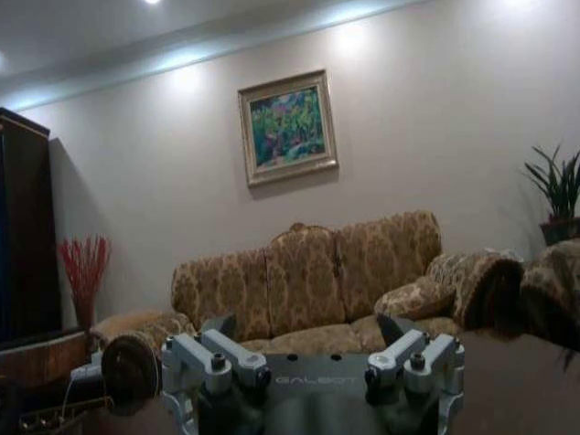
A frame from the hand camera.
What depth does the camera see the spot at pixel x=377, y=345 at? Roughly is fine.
That's 5 feet.
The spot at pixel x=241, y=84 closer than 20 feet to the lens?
yes
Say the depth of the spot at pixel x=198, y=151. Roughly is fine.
Somewhere near 9 feet.
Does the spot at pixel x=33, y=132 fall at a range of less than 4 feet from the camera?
no
